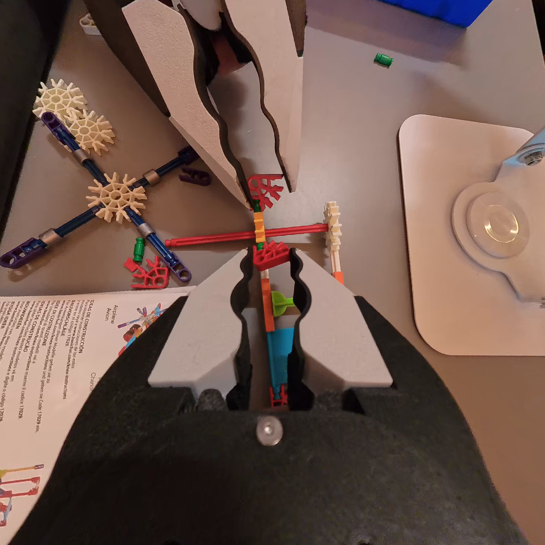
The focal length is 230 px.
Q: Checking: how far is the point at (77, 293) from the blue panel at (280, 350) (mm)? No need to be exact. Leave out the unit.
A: 148
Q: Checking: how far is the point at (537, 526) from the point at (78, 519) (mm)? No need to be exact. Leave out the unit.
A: 308
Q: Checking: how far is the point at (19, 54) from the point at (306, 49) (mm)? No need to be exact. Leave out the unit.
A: 235
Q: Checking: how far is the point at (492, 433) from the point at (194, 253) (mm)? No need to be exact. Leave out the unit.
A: 275
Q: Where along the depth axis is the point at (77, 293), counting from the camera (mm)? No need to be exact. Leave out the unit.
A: 160
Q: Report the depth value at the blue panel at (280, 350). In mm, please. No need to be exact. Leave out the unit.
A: 166
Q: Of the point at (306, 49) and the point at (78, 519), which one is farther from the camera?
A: point at (306, 49)
